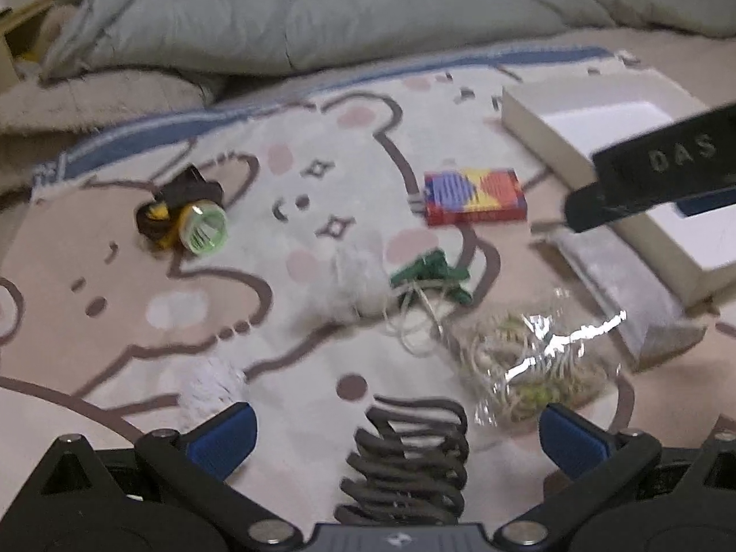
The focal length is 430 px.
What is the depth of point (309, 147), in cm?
46.6
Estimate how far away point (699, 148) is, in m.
0.097
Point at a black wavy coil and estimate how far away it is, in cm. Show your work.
Position in the image: (413, 472)
Endpoints: (347, 459), (463, 464)
Size in pixels = √((463 − 347)² + (464 − 459)²) = 116 px
Actual size ≈ 6.2 cm
Distance = focal length × actual size ÷ size in pixels = 430 × 6.2 ÷ 116 = 23.0 cm
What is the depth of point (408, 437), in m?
0.227
